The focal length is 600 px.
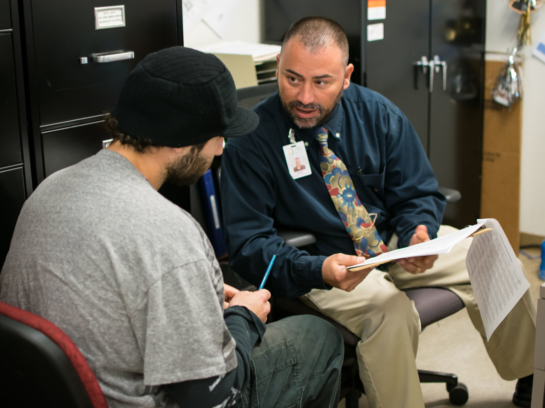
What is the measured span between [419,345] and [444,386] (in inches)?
13.1

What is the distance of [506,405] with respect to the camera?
2061 mm

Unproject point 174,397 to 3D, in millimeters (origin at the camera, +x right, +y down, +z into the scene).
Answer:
(-174, 344, 1069)

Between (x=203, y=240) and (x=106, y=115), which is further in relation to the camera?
(x=106, y=115)

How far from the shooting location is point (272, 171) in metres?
1.79

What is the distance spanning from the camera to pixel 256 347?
1.29 meters

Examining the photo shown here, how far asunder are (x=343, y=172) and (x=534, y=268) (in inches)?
72.1

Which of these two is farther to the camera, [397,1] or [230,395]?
[397,1]

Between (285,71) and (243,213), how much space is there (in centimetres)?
44

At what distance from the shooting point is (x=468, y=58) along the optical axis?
3.14 m

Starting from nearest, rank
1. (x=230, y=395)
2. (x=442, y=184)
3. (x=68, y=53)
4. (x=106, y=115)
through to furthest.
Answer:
(x=230, y=395) < (x=106, y=115) < (x=68, y=53) < (x=442, y=184)

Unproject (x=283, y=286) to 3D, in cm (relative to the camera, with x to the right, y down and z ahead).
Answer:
(3, 23, 165)

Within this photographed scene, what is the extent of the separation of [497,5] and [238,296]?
2.57 meters

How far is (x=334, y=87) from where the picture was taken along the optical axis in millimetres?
1803

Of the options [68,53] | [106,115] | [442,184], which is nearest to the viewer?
[106,115]

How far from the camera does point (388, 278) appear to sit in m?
1.82

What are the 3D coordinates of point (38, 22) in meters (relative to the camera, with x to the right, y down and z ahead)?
(-0.63, -0.49, 1.62)

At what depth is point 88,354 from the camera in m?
1.00

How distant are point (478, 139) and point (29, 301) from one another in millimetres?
2818

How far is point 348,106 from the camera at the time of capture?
1920 mm

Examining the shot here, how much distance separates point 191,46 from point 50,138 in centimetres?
109

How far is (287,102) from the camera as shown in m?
1.81

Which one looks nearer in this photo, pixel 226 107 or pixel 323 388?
pixel 226 107
